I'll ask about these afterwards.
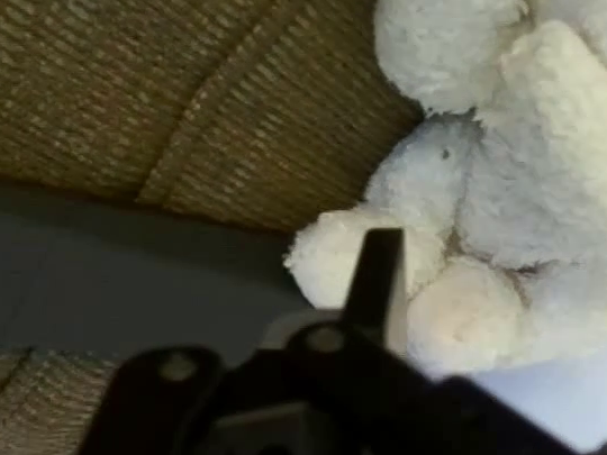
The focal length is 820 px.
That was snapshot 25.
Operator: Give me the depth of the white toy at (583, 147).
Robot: 19.0 cm.
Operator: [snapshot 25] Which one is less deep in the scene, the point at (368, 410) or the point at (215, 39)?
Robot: Going with the point at (368, 410).
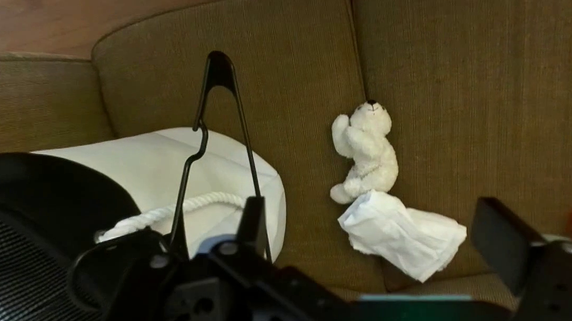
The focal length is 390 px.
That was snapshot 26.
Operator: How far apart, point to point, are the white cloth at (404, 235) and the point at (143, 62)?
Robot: Straight line: 59.8 cm.
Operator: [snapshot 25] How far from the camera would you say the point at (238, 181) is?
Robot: Close to 24.7 cm.
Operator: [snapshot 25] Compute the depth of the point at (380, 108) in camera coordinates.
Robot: I'd say 24.9 cm.
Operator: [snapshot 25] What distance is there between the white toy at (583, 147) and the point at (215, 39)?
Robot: ~9.8 cm
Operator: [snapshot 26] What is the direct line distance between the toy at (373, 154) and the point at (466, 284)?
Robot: 30.5 cm or so.
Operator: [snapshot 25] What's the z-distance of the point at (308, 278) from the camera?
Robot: Looks like 25.3 cm.
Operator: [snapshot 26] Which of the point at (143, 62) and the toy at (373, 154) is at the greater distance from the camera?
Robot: The more distant is the point at (143, 62).
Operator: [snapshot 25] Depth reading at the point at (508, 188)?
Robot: 21.5 cm, roughly.
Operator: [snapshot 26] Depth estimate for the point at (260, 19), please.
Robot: About 70.0 cm from the camera.
